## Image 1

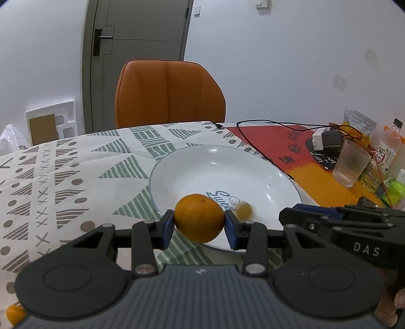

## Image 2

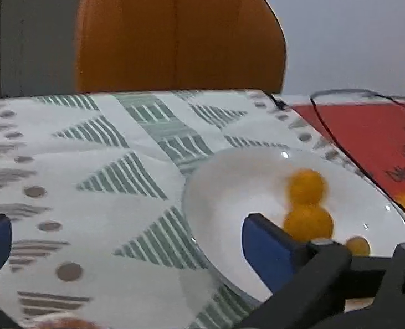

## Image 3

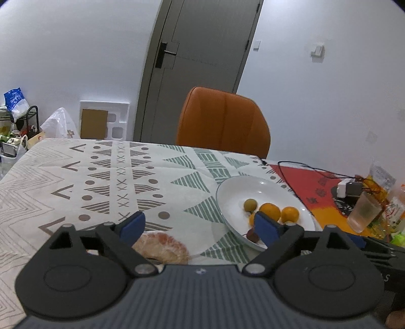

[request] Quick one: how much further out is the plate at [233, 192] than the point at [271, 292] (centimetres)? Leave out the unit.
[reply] 32.1
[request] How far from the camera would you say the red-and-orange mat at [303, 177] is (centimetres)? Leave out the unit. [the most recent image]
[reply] 60.7
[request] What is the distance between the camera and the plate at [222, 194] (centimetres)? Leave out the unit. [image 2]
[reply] 35.7
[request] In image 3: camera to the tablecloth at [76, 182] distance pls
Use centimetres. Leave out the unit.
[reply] 29.4
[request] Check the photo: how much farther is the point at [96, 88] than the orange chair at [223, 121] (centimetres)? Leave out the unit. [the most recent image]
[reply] 49.6
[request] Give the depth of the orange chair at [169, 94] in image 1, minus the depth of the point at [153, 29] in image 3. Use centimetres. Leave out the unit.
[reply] -49.3
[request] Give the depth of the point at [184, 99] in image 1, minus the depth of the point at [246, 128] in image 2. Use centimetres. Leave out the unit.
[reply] 23.8
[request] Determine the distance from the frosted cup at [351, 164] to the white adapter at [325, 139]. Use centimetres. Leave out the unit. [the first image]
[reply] 17.4
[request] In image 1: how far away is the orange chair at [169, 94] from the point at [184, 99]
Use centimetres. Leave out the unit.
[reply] 6.4
